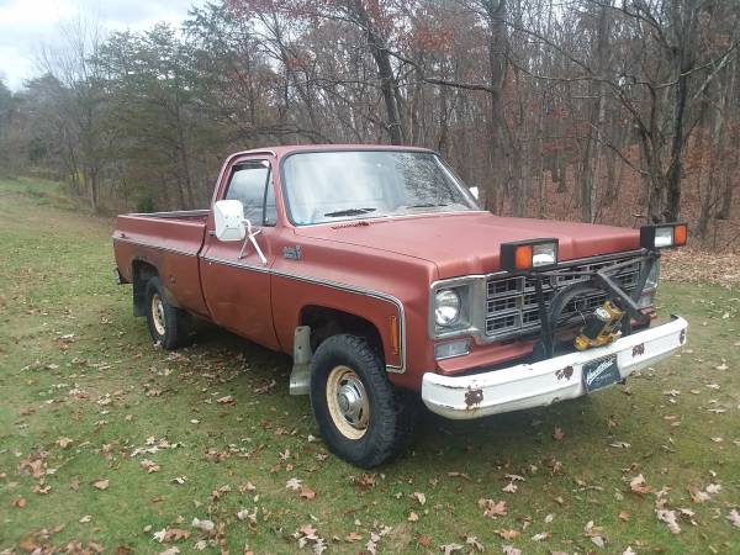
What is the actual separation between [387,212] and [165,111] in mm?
26122

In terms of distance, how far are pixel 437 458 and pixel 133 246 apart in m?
4.46

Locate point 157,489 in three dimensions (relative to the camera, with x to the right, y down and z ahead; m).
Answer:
(-1.33, 1.32, 3.74)

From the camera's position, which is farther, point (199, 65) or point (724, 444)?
point (199, 65)

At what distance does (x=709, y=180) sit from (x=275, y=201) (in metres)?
17.6

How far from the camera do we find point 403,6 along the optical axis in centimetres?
1380

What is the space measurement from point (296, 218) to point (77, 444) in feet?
7.50

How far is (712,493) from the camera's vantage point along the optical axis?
347cm

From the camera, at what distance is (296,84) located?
18656mm

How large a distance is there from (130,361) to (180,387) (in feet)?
3.67

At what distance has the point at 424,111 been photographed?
63.8 feet

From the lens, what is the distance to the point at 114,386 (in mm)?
5578

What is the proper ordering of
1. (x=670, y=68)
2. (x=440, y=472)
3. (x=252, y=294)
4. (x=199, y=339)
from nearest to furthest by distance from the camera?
(x=440, y=472), (x=252, y=294), (x=199, y=339), (x=670, y=68)

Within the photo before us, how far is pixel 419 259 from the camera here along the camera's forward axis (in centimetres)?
321

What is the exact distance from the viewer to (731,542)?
306 centimetres

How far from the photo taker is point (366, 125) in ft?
62.7

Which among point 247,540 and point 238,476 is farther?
point 238,476

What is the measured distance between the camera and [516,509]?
134 inches

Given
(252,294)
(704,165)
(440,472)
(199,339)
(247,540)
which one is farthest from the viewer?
(704,165)

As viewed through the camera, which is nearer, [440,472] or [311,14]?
[440,472]

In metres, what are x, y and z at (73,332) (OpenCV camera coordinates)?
(-3.69, 0.68, 7.47)

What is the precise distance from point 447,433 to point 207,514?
173cm

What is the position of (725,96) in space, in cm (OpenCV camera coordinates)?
(1132, -575, 1911)
